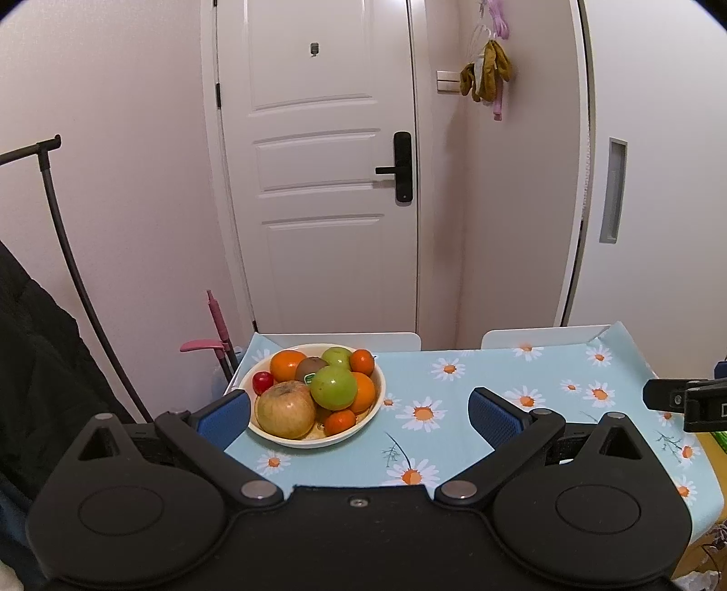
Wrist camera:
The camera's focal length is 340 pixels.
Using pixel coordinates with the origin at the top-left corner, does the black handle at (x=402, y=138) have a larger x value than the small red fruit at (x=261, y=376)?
Yes.
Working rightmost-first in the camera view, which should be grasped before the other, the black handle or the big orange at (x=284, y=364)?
The black handle.
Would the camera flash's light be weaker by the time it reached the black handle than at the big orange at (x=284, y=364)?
Yes.
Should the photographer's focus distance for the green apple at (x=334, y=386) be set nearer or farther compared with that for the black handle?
Nearer.
